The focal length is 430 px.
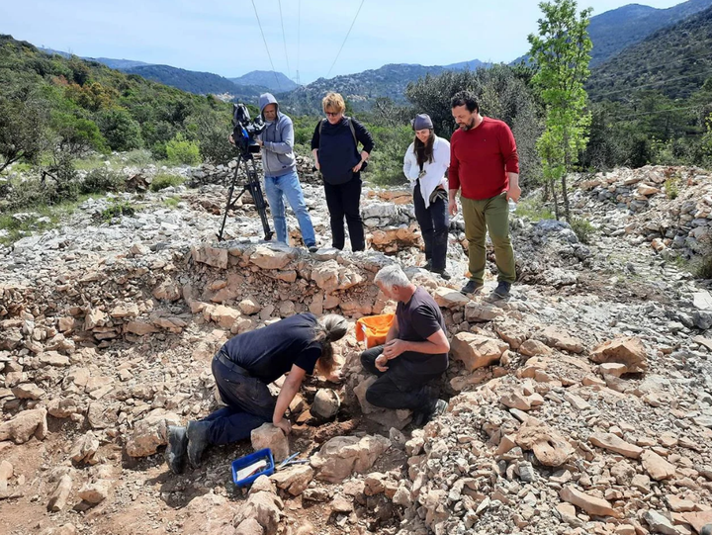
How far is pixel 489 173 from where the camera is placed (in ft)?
12.0

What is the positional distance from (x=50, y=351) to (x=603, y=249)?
707cm

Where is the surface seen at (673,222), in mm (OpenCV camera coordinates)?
(4812, -688, 6562)

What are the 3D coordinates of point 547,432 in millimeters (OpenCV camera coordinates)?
(1046, 902, 2369)

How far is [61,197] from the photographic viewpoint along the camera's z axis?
865 centimetres

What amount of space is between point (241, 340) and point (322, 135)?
2.22 meters

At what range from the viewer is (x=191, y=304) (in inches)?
181

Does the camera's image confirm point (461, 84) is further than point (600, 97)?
No

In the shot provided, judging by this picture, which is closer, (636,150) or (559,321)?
(559,321)

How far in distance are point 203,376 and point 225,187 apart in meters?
6.25

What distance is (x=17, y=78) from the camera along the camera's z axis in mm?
27250

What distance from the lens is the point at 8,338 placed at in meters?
4.18

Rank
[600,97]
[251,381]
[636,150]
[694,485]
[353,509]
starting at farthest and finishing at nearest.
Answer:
[600,97]
[636,150]
[251,381]
[353,509]
[694,485]

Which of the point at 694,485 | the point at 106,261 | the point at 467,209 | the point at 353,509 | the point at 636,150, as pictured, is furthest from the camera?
the point at 636,150

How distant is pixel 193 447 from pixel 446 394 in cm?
194

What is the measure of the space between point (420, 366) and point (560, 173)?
5706 millimetres

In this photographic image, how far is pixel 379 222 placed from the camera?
21.1 ft

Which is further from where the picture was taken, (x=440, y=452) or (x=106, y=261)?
(x=106, y=261)

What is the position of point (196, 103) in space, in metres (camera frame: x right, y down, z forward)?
(-11.60, -11.93, 31.50)

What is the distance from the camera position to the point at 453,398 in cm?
311

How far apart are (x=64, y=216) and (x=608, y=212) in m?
9.64

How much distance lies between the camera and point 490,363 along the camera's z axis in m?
3.33

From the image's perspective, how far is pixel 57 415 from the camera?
3.69m
